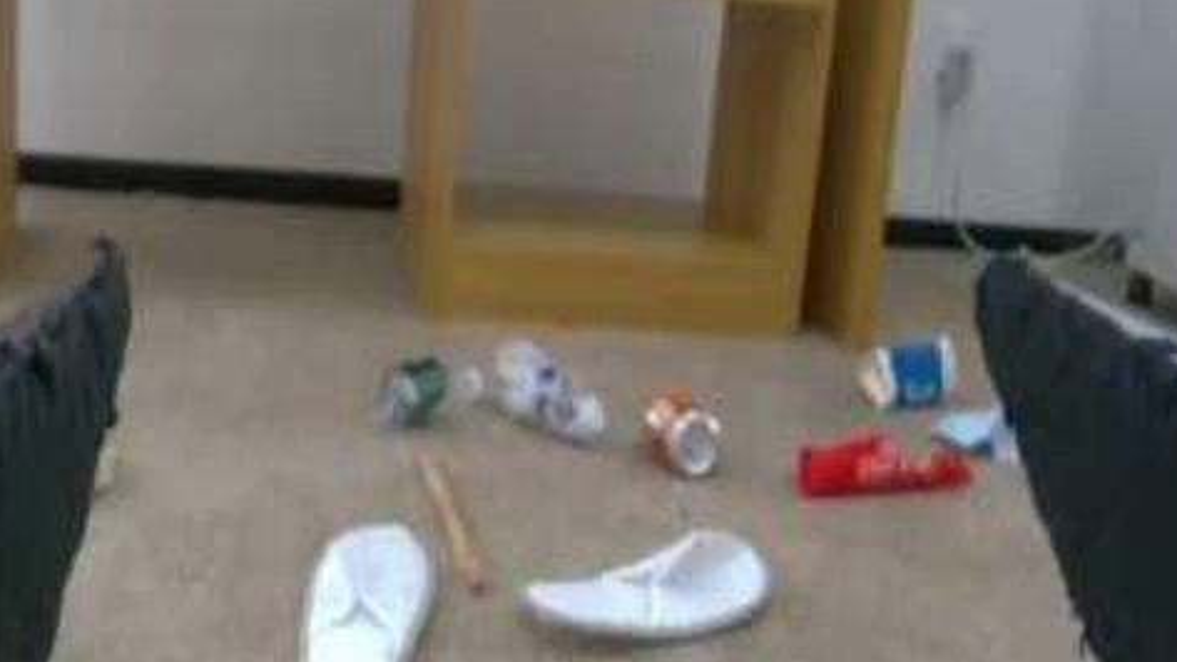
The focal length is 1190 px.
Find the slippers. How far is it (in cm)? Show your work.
Position in the image: (367, 620)
Opposite edges: (304, 607), (424, 631)
Size in the image = sqrt((424 - 304)^2 + (631 - 607)^2) = 122 px
True size: about 9.9 cm
Distance = focal length * true size / size in the image = 1190 * 9.9 / 122 = 96.6 cm
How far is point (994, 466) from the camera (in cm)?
146.5
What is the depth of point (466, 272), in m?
1.729
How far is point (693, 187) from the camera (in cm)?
237.5
